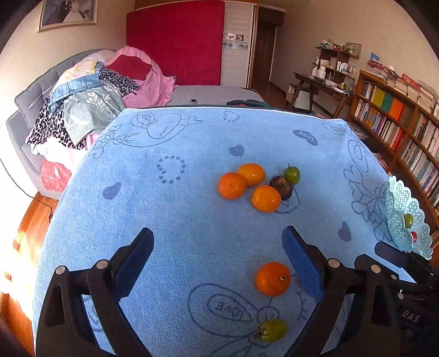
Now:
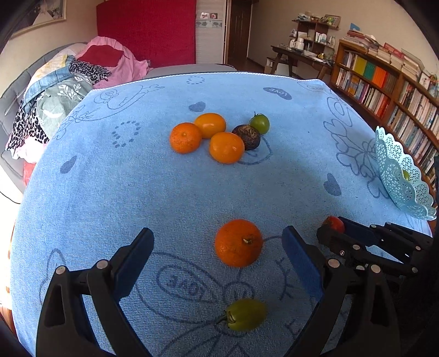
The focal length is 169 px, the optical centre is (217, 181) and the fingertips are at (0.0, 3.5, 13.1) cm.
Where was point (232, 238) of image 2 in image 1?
[268, 275]
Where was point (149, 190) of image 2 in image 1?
[200, 231]
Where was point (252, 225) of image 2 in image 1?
[284, 267]
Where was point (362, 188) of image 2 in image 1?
[369, 233]
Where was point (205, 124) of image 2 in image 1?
[248, 174]
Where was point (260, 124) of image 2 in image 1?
[292, 175]
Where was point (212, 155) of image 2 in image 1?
[253, 204]
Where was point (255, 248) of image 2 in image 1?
[283, 283]
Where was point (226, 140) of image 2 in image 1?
[267, 193]
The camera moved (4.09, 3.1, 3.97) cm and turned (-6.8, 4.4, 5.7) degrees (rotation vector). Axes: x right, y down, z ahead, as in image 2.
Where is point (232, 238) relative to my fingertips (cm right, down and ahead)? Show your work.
Match in image 1: (268, 275)
Lens distortion: too large to triangulate
Depth by eye ~ 11.9 cm
Right of the camera ~ 1.1 cm
Down from the camera ~ 4.2 cm
From the fingertips = (right, down, depth) - fingertips = (1.1, 4.2, 11.9) - (0.0, 3.5, 13.1) = (1.1, 0.7, -1.2) cm
Is that point where the fingertips would close? yes
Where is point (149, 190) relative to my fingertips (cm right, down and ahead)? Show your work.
Match in image 1: (200, 231)
Lens distortion: too large to triangulate
Depth by eye ~ 17.1 cm
Right of the camera ~ -7.3 cm
Down from the camera ~ 1.0 cm
From the fingertips = (right, down, depth) - fingertips = (-7.3, 1.0, 17.1) - (0.0, 3.5, 13.1) = (-7.3, -2.5, 4.0) cm
Is that point where the fingertips would close? no
